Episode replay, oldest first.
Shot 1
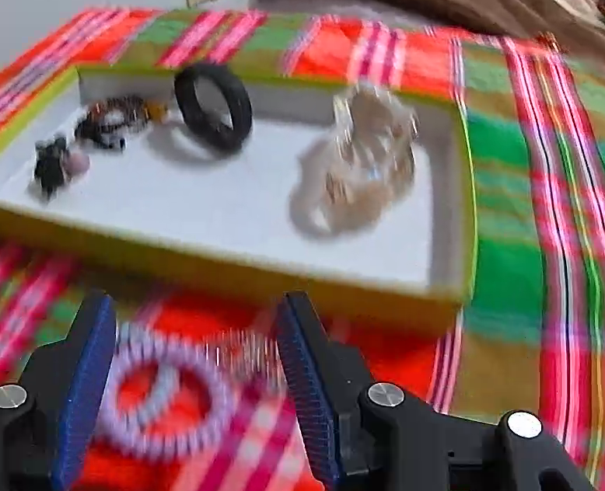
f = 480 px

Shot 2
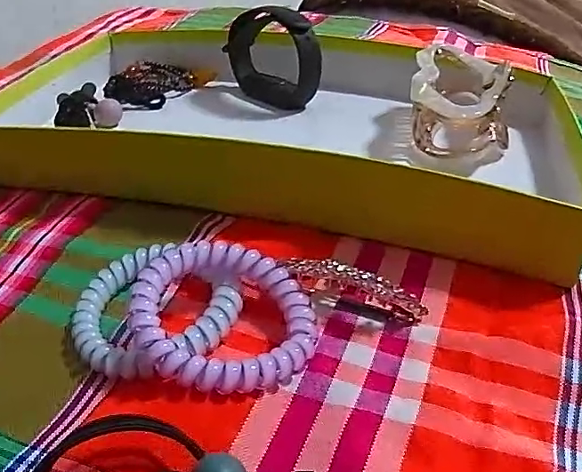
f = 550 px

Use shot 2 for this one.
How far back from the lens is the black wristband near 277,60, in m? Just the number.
0.318
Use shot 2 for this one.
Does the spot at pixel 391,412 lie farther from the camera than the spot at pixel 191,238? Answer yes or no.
no
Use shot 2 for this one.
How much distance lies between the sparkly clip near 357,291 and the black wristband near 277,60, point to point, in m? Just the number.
0.191
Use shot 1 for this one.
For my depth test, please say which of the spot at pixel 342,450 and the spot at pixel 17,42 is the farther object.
spot at pixel 17,42
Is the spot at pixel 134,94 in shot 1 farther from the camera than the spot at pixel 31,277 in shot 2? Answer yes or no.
yes
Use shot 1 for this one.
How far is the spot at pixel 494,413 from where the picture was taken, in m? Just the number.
0.186
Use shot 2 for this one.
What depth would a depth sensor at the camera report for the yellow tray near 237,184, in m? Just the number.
0.200
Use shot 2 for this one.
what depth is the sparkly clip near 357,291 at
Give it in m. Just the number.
0.175
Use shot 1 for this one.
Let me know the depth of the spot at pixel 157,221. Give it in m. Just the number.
0.251
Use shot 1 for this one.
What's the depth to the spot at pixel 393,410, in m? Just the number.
0.081
